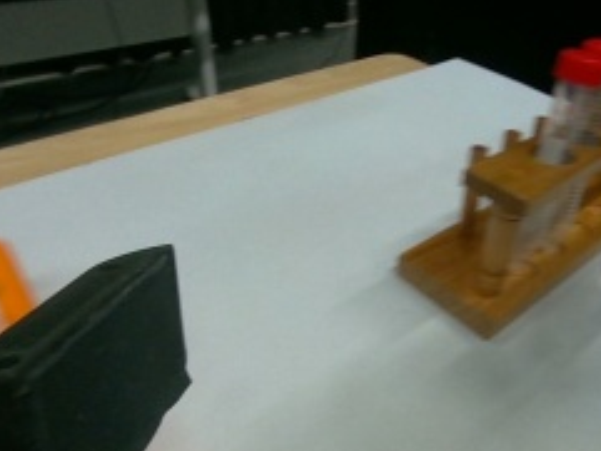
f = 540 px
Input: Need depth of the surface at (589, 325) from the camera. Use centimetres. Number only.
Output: 27.0
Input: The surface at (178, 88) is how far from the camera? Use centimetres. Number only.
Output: 202.9
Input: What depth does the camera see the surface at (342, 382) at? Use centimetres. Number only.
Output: 24.7
